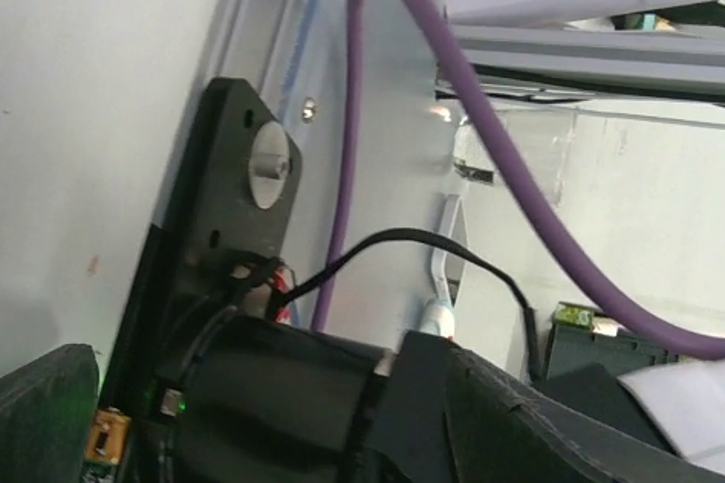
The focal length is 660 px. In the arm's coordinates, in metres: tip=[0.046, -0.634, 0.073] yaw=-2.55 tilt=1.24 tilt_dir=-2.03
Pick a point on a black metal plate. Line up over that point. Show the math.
Black metal plate: at (216, 228)
Where the gripper would land: (91, 321)
Gap right in the image ≈ 0.048 m
Gap up in the image ≈ 0.011 m
Image right, in the arm's axes = (cos(yaw), sin(yaw)) = (cos(-2.55), sin(-2.55)) = (-0.830, -0.558)
Image up, in the arm's axes = (-sin(yaw), cos(yaw)) = (0.558, -0.830)
Move = gap right · image right + gap up · image up = 0.048 · (-0.830, -0.558) + 0.011 · (0.558, -0.830) = (-0.034, -0.036) m
Target = tip + move = (0.046, -0.634) + (-0.034, -0.036) = (0.012, -0.670) m
Distance to move = √((-0.034)² + (-0.036)²) = 0.050 m
Lined up already (within 0.02 m)? 0.050 ≥ 0.02, so no
